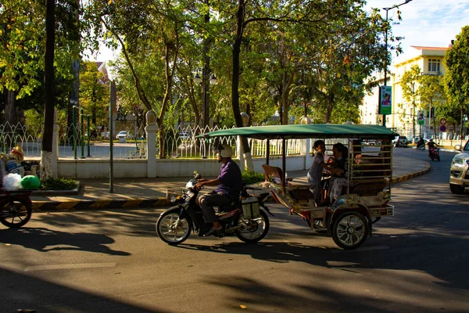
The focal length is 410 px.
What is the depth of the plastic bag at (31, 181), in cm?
727.0
